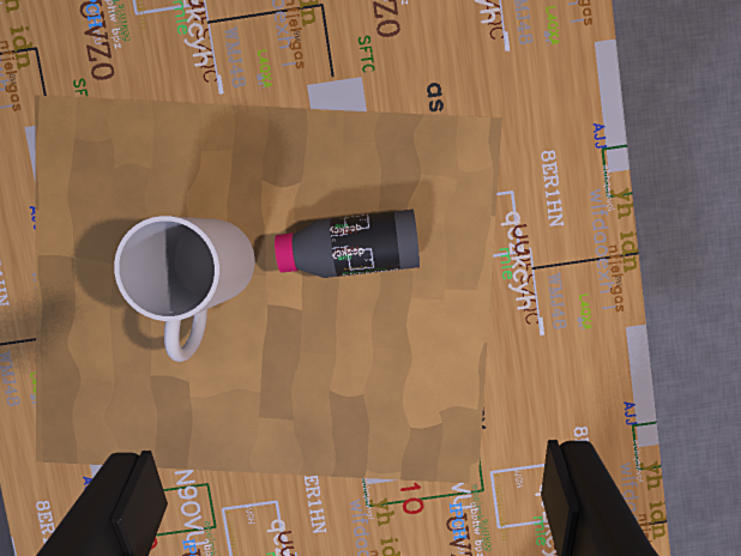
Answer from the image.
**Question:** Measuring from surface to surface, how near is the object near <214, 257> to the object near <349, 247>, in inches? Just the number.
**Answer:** 1

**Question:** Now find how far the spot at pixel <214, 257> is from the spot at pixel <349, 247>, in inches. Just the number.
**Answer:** 4

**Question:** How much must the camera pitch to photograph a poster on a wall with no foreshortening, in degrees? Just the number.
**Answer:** 85

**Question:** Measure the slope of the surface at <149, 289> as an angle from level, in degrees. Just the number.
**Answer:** 90

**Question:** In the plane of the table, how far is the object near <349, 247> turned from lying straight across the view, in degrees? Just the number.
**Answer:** 7

